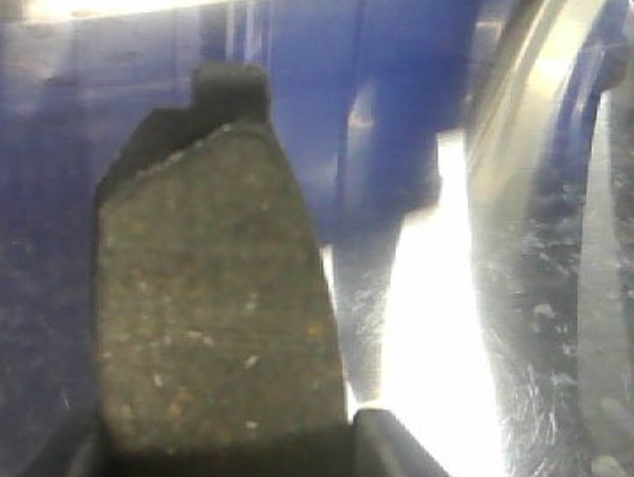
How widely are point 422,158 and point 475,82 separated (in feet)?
0.368

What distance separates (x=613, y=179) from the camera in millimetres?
593

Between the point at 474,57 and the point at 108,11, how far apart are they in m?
0.270

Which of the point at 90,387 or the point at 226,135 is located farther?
the point at 90,387

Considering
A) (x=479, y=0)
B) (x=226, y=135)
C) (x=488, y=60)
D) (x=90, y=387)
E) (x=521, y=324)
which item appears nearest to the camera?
(x=226, y=135)

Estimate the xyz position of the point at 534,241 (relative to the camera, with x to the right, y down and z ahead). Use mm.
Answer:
(126, 2, 527)

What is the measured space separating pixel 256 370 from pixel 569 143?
1.762 feet

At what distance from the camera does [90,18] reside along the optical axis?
573 millimetres

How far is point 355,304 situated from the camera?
45.0 cm

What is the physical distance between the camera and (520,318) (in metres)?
0.476

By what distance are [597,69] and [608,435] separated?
1.151 feet

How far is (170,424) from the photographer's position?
0.110 meters

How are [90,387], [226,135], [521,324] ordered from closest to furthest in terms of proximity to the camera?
[226,135] → [90,387] → [521,324]

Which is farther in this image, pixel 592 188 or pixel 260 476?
pixel 592 188

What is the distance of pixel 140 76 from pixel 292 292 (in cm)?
45.7

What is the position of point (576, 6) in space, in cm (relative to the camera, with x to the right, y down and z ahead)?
(21.6, -19.5, 76.4)

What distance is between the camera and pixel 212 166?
0.108 m

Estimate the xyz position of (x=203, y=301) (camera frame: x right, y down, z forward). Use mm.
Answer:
(-14, 8, 109)

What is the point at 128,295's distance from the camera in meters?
0.108

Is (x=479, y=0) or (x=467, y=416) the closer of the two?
(x=467, y=416)

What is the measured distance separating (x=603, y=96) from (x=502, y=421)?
33.4 cm

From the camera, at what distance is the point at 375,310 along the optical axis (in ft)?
1.479

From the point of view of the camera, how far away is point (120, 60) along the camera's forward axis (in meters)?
0.547
